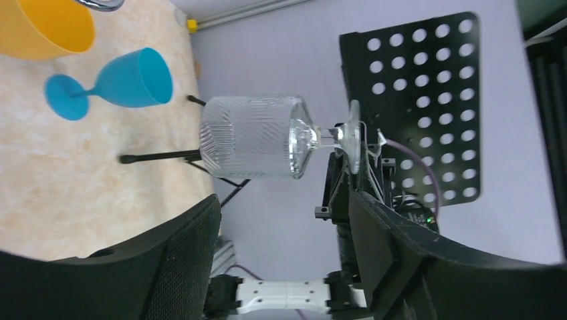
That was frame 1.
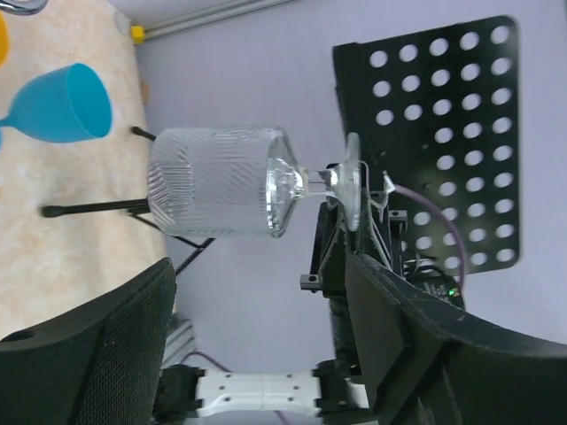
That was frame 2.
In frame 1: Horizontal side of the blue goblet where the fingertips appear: right
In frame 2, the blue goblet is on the left.
